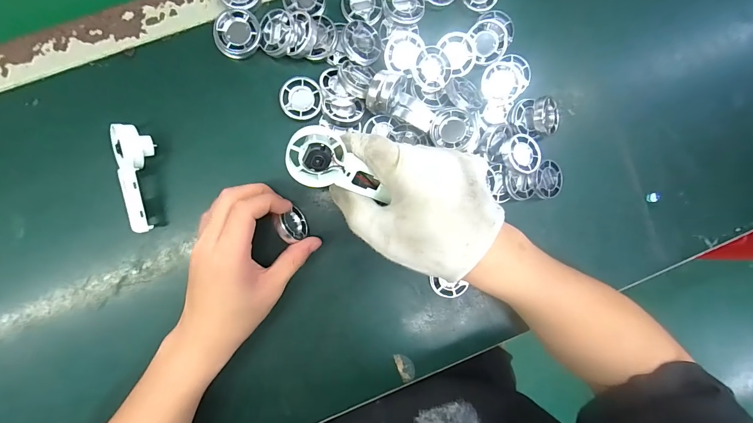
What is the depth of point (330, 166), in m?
0.22
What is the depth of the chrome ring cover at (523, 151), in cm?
32.1
